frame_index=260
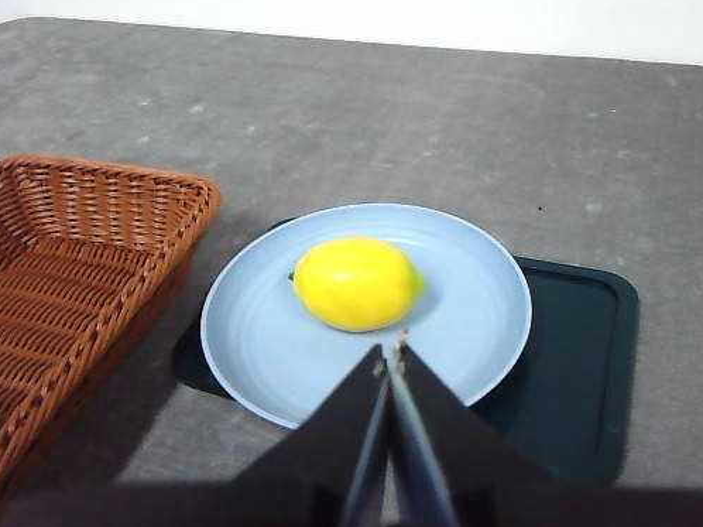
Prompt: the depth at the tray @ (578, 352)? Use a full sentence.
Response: Seen from the camera, the tray @ (578, 352) lies at a depth of 37.3 centimeters.

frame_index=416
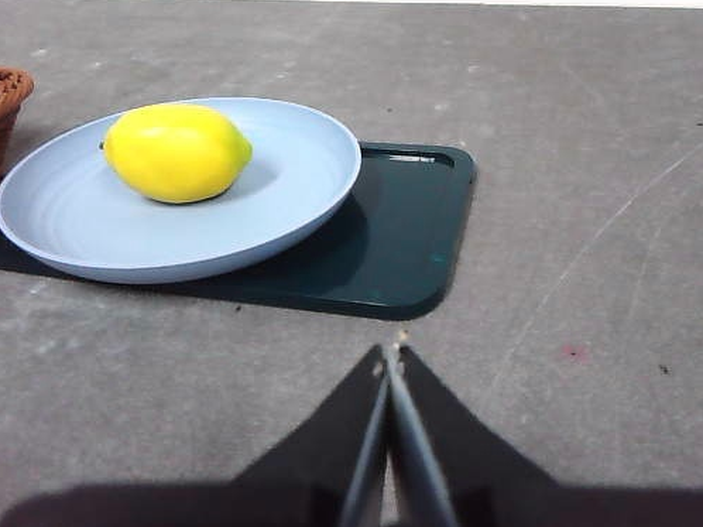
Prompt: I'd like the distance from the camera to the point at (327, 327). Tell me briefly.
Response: The point at (327, 327) sits 30.2 centimeters from the camera.

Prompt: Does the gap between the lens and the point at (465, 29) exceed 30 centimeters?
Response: Yes

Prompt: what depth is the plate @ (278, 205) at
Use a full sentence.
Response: The camera sees the plate @ (278, 205) at a depth of 36.8 centimeters.

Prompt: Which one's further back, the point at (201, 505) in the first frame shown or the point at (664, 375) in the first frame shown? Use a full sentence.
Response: Of the pair the point at (201, 505) in the first frame shown and the point at (664, 375) in the first frame shown, the one farther out is the point at (664, 375) in the first frame shown.

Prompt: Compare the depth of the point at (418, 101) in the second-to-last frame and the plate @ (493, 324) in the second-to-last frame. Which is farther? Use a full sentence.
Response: Of the point at (418, 101) in the second-to-last frame and the plate @ (493, 324) in the second-to-last frame, the more distant from the viewpoint is the point at (418, 101) in the second-to-last frame.

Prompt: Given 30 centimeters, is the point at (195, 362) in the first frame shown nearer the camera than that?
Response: No

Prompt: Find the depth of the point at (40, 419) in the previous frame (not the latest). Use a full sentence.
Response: Along the camera's viewing axis, the point at (40, 419) in the previous frame (not the latest) is 31.1 centimeters out.

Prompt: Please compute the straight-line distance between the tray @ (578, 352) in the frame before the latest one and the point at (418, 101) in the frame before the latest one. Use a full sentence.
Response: The estimated distance from the point at (418, 101) in the frame before the latest one to the tray @ (578, 352) in the frame before the latest one is 34.9 centimeters.

